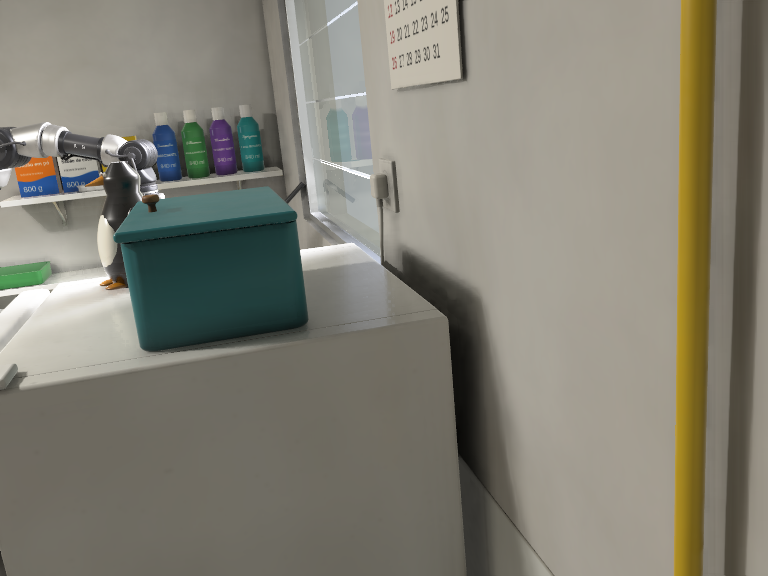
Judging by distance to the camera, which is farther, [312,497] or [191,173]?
[191,173]

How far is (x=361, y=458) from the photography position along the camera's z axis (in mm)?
863

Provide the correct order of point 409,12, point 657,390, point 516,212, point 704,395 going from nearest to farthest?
point 704,395, point 657,390, point 516,212, point 409,12

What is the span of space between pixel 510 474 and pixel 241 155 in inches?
79.98

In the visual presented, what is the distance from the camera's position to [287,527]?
0.859m

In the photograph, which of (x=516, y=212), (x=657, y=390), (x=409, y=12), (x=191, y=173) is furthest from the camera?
(x=191, y=173)

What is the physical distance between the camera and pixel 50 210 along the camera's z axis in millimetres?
2607

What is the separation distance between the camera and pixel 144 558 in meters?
0.823

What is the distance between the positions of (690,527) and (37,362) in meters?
0.706

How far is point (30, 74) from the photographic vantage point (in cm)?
249.3

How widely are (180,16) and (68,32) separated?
0.388 m

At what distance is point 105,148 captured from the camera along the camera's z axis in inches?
65.84

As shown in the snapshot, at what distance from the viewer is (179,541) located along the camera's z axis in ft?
2.719

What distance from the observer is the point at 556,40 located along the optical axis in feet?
1.925

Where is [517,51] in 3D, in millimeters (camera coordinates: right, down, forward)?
(124, -219, 659)

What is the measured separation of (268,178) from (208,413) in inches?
81.46

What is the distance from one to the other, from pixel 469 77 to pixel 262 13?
6.846 ft

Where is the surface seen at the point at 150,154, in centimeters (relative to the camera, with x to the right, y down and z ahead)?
(-55.6, -31.8, 169.3)

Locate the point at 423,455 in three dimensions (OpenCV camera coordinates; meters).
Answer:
(0.049, 0.208, 0.883)

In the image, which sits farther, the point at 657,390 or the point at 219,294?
the point at 219,294

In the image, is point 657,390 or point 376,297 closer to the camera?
point 657,390

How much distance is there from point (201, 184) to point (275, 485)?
1.860 m

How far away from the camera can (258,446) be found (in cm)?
82.7
